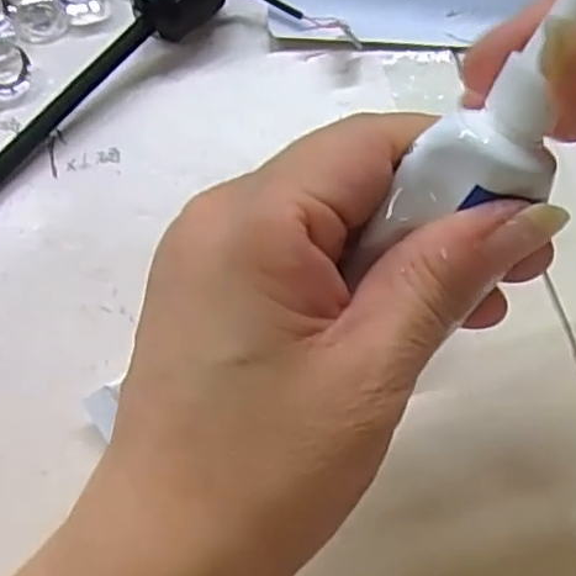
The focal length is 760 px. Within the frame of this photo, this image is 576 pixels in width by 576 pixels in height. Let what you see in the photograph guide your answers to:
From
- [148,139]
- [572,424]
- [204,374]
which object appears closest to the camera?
[204,374]

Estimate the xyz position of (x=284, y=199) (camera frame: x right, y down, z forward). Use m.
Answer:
(-0.001, -0.017, 0.144)

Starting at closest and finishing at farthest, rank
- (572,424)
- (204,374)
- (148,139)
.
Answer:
(204,374) < (572,424) < (148,139)

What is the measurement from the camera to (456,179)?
0.154m

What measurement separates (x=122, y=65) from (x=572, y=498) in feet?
0.732

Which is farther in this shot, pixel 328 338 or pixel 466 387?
pixel 466 387

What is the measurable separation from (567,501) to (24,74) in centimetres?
24.7

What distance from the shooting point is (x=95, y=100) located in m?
0.291

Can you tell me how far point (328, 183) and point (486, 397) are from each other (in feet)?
0.423

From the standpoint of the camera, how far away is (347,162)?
151 millimetres

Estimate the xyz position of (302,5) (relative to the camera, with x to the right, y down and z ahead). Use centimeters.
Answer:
(0.6, -11.2, 29.9)

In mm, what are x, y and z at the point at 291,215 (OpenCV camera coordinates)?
(1, -14, 143)

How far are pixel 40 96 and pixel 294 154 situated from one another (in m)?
0.181

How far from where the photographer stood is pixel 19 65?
0.296m

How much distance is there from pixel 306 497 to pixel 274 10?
218 millimetres

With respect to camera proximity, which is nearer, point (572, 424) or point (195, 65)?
point (572, 424)

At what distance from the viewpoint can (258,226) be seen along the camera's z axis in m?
0.141

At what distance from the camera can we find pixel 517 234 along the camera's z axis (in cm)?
15.2

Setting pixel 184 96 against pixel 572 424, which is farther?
pixel 184 96

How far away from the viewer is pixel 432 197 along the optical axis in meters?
0.160

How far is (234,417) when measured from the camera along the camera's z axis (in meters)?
0.138

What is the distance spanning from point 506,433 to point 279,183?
0.458 feet

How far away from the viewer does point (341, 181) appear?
0.149m
